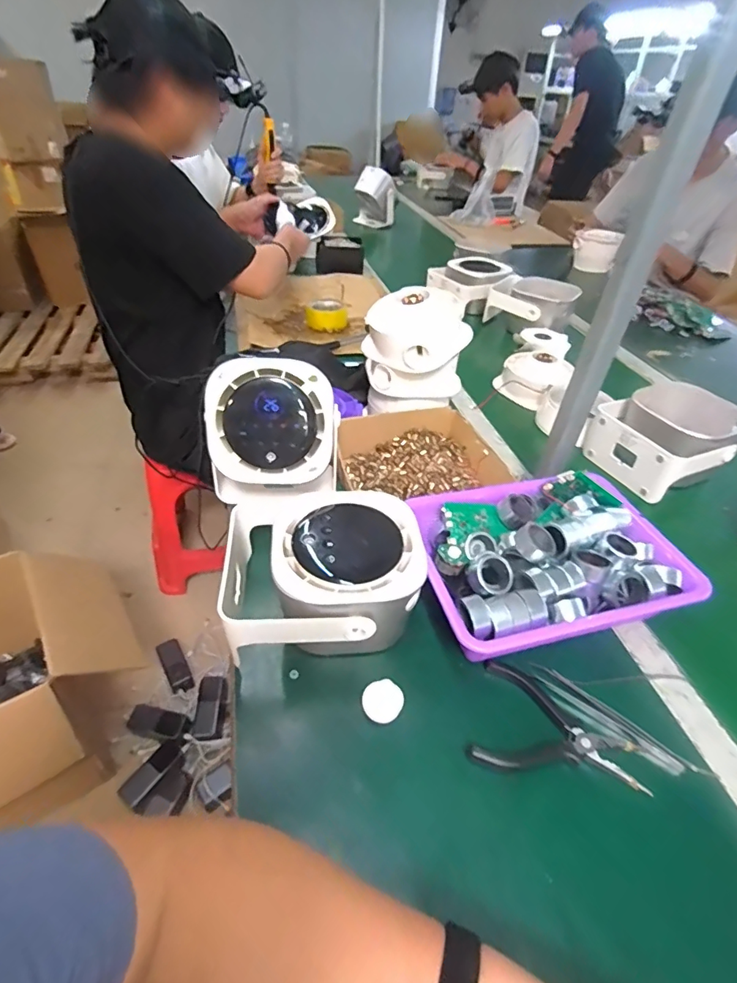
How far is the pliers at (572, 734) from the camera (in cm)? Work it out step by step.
Opposite edges: (465, 750), (652, 794)
Actual size parallel to the image plane ≈ 17.2 cm
Size in pixels = √((652 − 465)² + (794 − 750)²) = 192 px
Focal length ≈ 480 px
Depth = focal length × actual size / size in pixels = 480 × 17.2 / 192 = 43.0 cm
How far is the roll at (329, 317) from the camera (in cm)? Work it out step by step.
Opposite edges: (305, 317), (348, 317)
Actual size parallel to the image plane ≈ 9.9 cm
Size in pixels = 348 − 305 = 43 px
Depth = focal length × actual size / size in pixels = 480 × 9.9 / 43 = 110.5 cm
